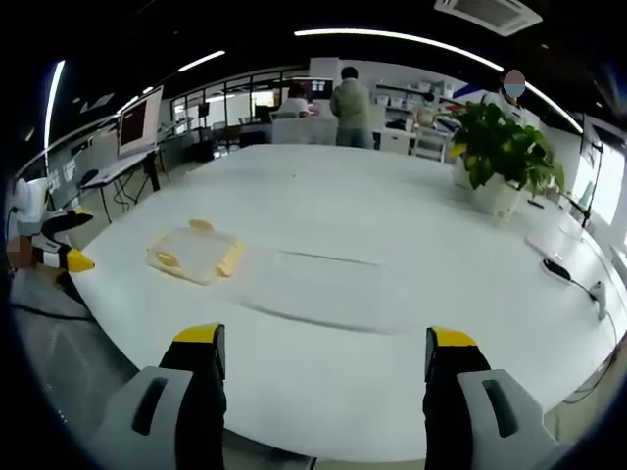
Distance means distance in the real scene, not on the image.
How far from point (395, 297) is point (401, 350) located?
0.074m

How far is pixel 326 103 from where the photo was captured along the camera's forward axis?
3239mm

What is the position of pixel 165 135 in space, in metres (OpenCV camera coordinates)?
(-4.344, -2.858, 4.006)

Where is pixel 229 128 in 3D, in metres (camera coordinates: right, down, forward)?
(-2.304, -2.760, 4.331)

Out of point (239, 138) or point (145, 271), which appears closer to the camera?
point (145, 271)

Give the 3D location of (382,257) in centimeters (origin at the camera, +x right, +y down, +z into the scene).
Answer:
(9.4, 2.9, 30.7)

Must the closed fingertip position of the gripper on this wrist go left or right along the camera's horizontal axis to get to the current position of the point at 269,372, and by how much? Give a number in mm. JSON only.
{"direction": "left", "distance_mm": 60}

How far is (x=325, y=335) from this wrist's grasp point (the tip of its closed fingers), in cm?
8.5

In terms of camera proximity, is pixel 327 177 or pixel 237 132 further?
pixel 237 132

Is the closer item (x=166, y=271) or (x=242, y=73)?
(x=166, y=271)

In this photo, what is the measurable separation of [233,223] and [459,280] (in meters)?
0.412

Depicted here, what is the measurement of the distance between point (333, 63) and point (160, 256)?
571.6cm

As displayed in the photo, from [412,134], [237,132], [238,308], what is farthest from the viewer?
[237,132]

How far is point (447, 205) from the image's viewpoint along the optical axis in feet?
1.619

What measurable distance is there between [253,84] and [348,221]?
5.940 metres

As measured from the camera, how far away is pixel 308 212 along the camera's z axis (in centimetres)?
41.9

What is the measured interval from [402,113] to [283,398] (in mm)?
5410

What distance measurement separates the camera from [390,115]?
13.579 ft

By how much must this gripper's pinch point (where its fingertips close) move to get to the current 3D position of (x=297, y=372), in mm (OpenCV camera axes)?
(-34, 70, 36)

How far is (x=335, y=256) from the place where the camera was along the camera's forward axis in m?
0.308

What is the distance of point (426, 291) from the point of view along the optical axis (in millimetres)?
247

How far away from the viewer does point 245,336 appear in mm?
192

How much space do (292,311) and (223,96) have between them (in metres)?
6.342

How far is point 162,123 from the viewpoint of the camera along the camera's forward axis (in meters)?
3.945

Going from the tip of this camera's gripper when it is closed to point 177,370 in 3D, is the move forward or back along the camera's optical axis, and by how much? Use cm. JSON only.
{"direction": "back", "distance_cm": 7.2}

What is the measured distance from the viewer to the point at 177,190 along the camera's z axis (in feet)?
1.859

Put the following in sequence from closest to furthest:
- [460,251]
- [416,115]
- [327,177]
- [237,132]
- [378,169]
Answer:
[460,251] → [327,177] → [378,169] → [416,115] → [237,132]
